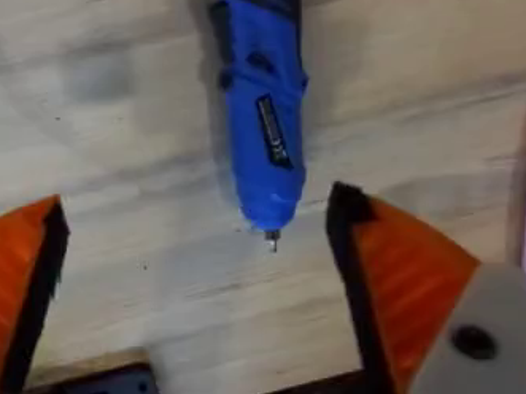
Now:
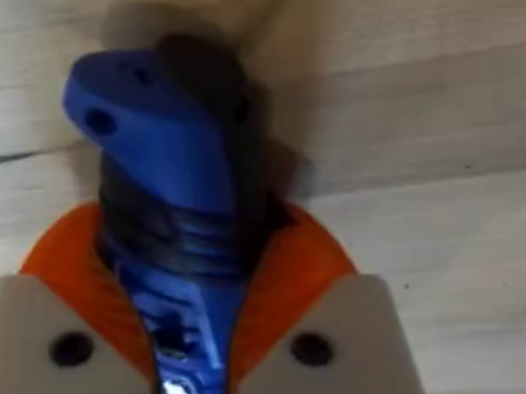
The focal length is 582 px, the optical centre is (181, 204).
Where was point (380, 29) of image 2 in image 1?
out of view
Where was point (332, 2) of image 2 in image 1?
out of view
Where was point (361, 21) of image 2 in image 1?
out of view
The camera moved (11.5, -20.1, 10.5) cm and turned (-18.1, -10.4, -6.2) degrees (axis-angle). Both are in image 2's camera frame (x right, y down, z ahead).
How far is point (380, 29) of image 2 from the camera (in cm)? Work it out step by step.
Match in image 1: out of view, so can't triangulate
Depth ≈ 14.4 cm
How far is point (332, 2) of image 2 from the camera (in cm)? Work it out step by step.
Match in image 1: out of view, so can't triangulate
Depth ≈ 13.9 cm
